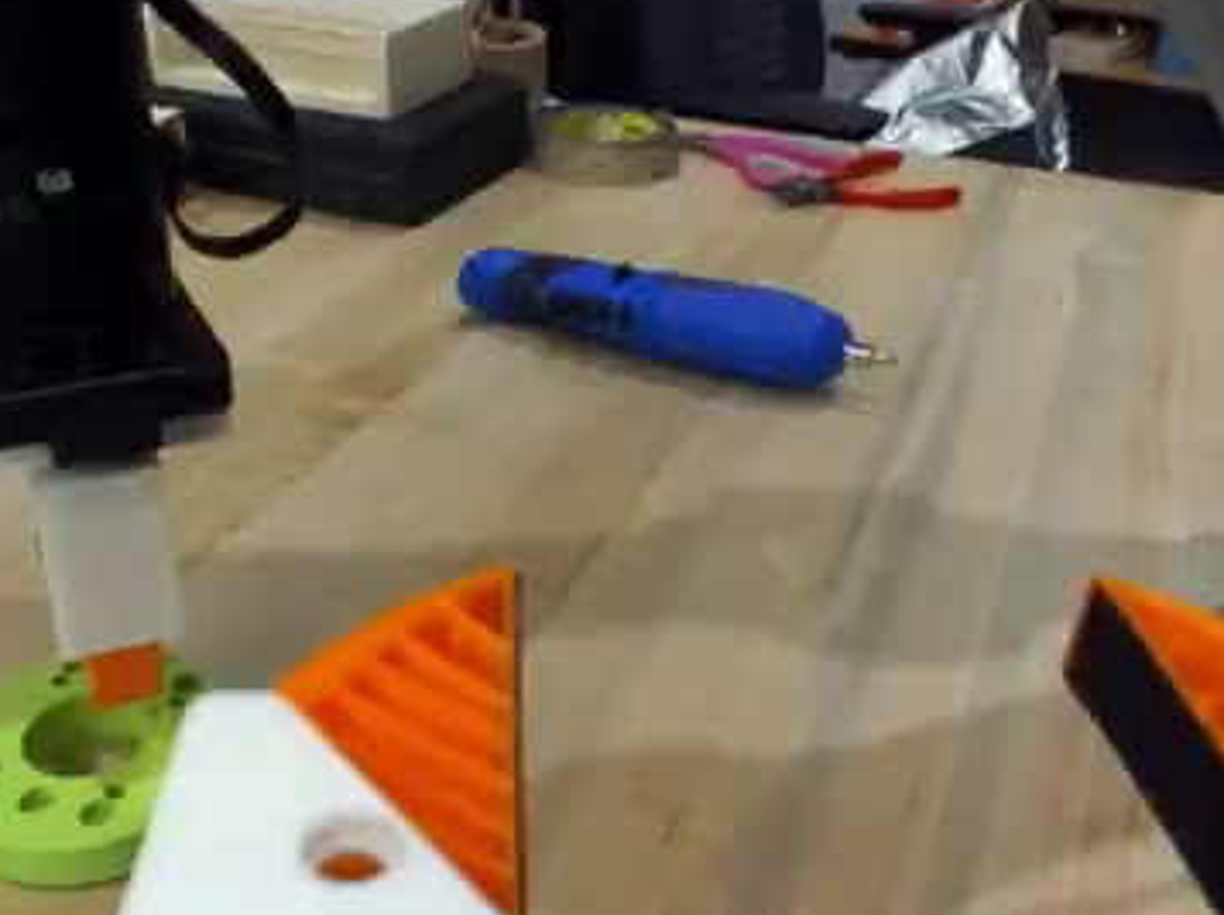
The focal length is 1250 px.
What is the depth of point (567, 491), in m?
0.533
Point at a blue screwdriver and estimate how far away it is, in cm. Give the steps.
Location: (745, 334)
Opposite edges: (462, 275), (889, 360)
Size in pixels = sqrt((889 - 462)**2 + (360 - 275)**2) = 435 px
True size ~ 22.2 cm
Depth = focal length * true size / size in pixels = 1250 * 22.2 / 435 = 63.8 cm
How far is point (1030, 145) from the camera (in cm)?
150.8
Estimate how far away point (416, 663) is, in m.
0.173
